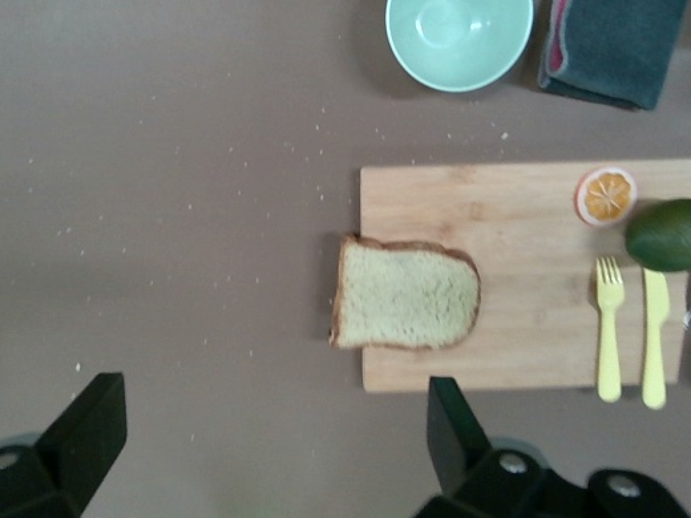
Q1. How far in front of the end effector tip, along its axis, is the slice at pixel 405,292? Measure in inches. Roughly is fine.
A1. I'd say 13in.

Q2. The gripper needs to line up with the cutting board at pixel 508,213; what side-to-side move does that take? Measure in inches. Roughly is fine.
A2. My estimate is 8in to the right.

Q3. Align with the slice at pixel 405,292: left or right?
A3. Right, judging by the image.

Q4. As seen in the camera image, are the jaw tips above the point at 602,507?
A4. Yes.

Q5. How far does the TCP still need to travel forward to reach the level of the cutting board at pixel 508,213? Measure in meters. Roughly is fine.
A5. About 0.33m along the axis.

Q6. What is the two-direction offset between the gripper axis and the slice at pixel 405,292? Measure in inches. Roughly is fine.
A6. Go 4in to the right and 3in down.

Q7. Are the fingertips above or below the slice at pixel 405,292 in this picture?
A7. In the picture, the fingertips are below the slice at pixel 405,292.

